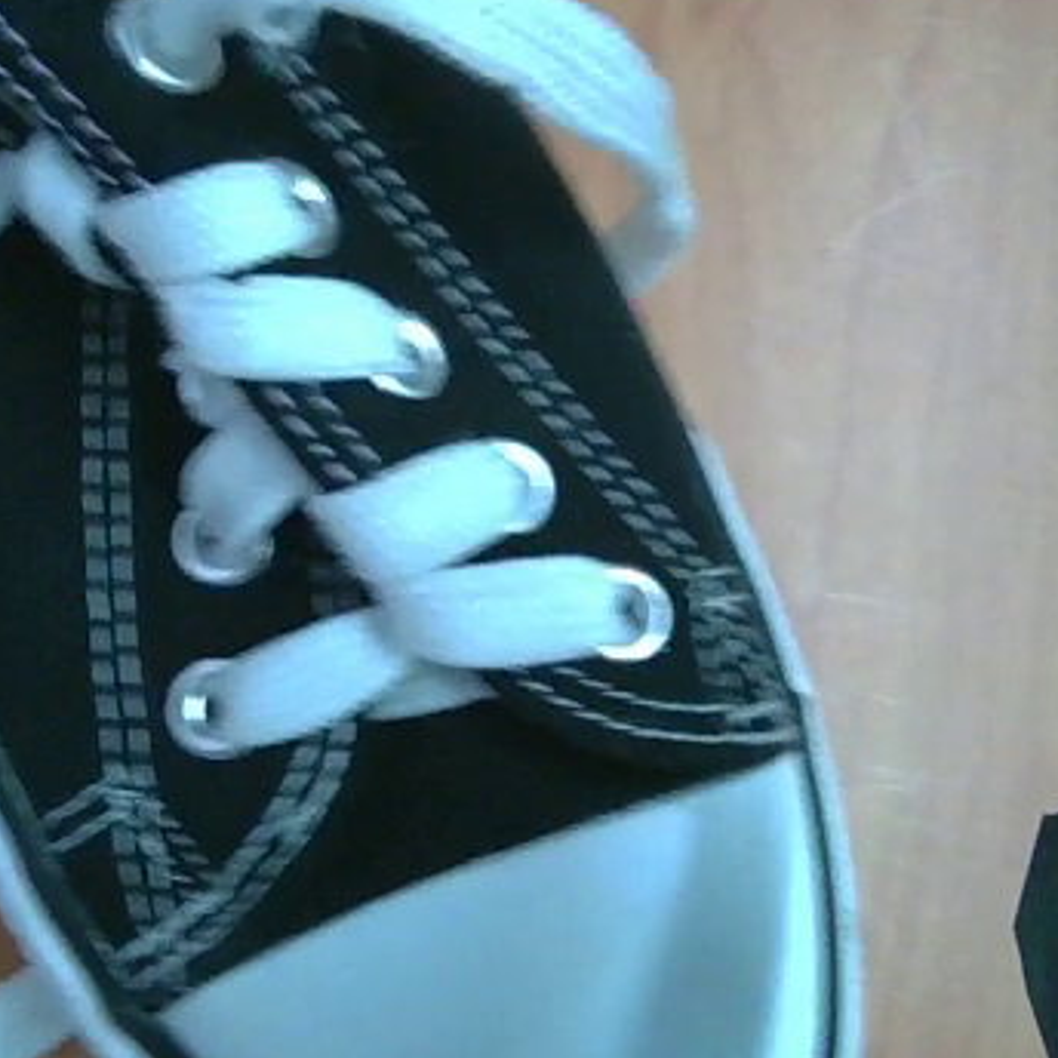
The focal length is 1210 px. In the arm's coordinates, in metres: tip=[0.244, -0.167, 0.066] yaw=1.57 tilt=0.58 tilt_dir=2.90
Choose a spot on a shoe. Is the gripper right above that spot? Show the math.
Shoe: pixel (352, 662)
Where the gripper would land: (444, 840)
Gap right in the picture: about -0.009 m
Gap up in the picture: about 0.017 m
Picture right, in the arm's axes = (cos(yaw), sin(yaw)) = (cos(1.57), sin(1.57)) = (0.001, 1.000)
Picture up, in the arm's axes = (-sin(yaw), cos(yaw)) = (-1.000, 0.001)
Move = gap right * picture right + gap up * picture up = -0.009 * (0.001, 1.000) + 0.017 * (-1.000, 0.001) = (-0.017, -0.009) m
Goal = tip + move = (0.244, -0.167) + (-0.017, -0.009) = (0.227, -0.176) m
Distance to move = sqrt((-0.017)^2 + (-0.009)^2) = 0.019 m
Lined up (within 0.02 m)? 0.019 < 0.02, so yes
